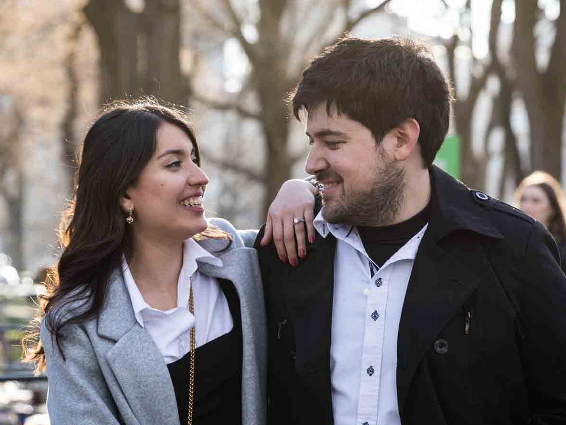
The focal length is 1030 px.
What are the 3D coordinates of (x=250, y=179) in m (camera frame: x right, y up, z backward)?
(-0.64, 0.64, -20.06)

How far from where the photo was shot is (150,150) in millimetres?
3089

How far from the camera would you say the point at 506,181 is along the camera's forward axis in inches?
725

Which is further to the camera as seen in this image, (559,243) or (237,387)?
(559,243)

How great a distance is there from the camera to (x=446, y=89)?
294 centimetres

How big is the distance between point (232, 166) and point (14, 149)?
20.7m

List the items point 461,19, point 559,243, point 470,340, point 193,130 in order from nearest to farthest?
point 470,340 < point 193,130 < point 559,243 < point 461,19

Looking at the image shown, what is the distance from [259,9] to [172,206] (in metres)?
12.5

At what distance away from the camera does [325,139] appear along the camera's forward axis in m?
2.87

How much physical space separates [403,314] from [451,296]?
0.46 feet

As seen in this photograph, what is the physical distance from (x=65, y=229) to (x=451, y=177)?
123 centimetres

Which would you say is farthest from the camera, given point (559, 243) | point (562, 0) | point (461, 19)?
point (461, 19)

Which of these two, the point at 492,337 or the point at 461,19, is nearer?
the point at 492,337

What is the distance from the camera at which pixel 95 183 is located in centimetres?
312

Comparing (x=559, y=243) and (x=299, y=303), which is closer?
(x=299, y=303)

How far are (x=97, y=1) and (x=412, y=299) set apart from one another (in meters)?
7.28

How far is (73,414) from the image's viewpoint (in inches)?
109

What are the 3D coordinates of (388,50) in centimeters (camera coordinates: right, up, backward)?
(30, 45, -286)

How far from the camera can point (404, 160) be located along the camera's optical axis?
289cm

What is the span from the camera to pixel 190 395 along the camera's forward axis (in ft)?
9.52

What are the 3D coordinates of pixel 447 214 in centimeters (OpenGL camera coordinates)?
(46, 0, -285)

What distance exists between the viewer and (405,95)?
9.31 feet

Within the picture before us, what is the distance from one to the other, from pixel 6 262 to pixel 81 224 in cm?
5751
